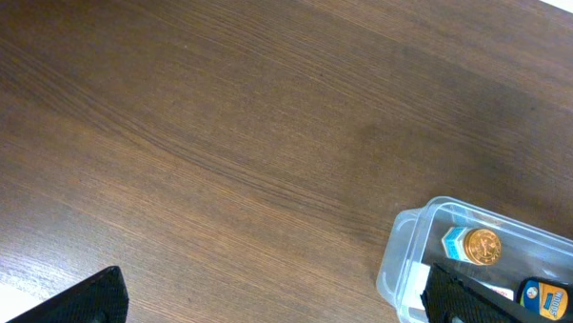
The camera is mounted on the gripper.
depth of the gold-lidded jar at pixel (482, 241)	34.0 centimeters.
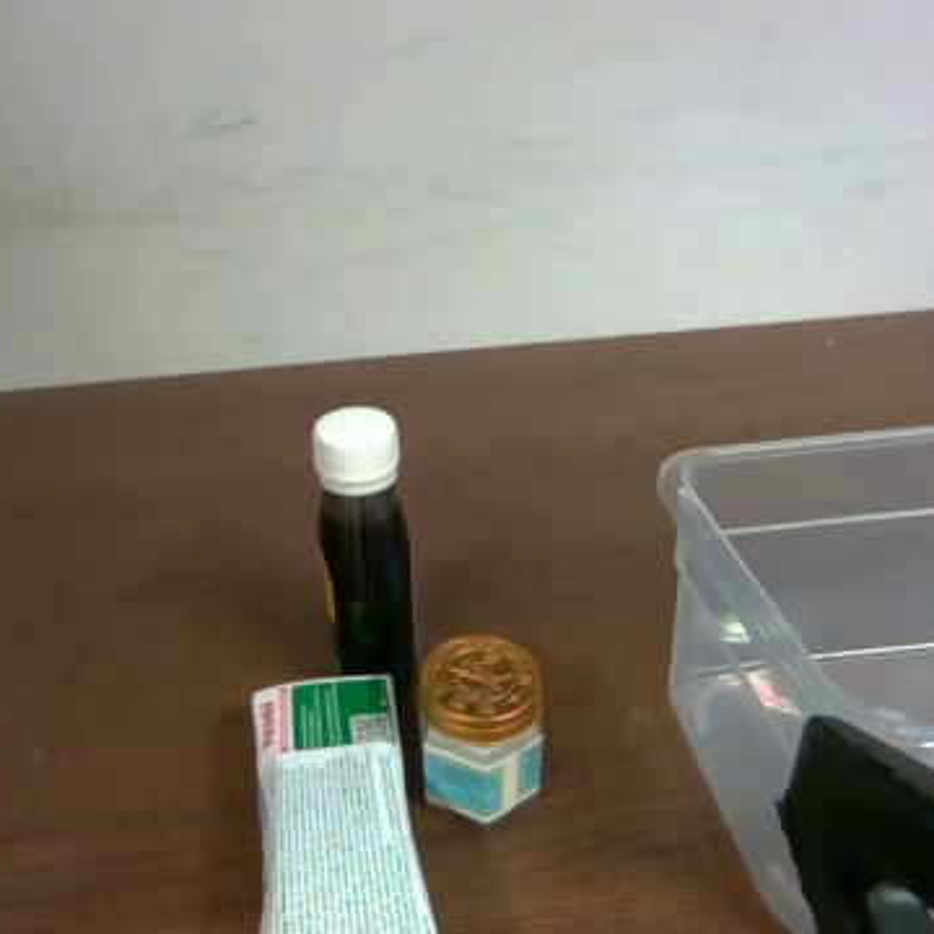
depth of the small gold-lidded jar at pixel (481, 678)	27.1 centimeters.
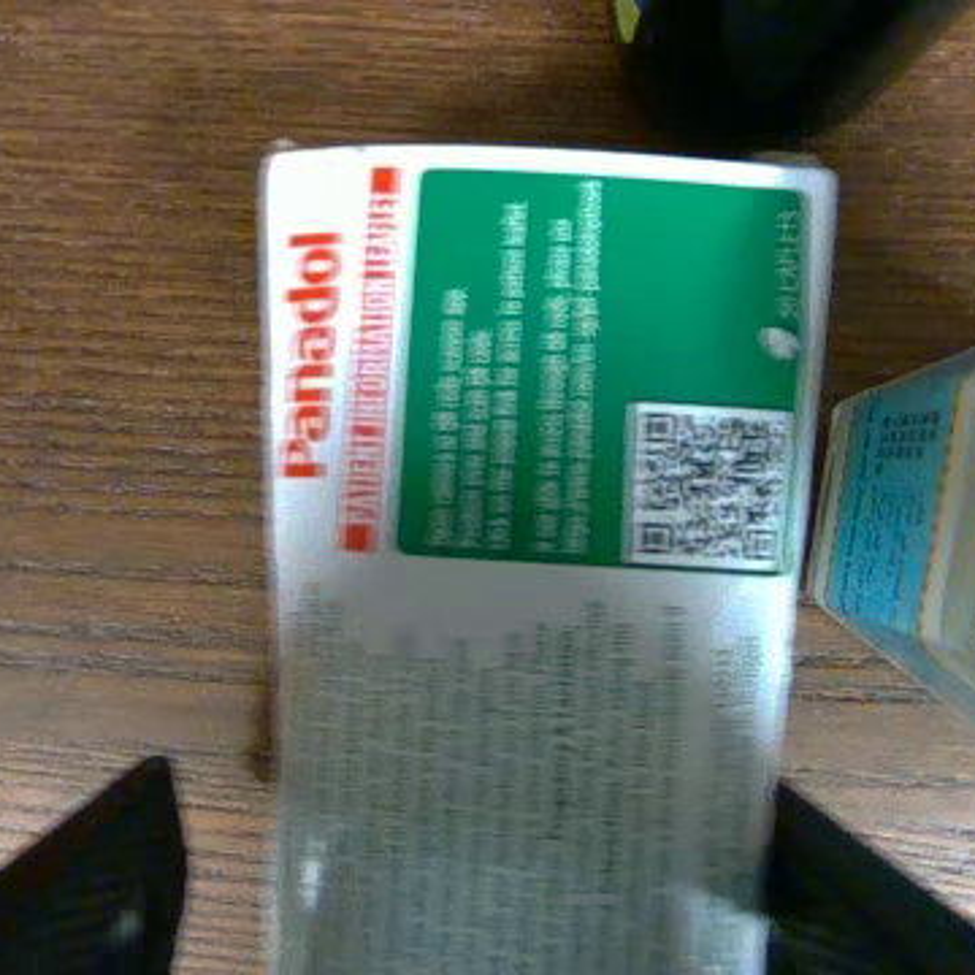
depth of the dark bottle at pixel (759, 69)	7.9 centimeters.
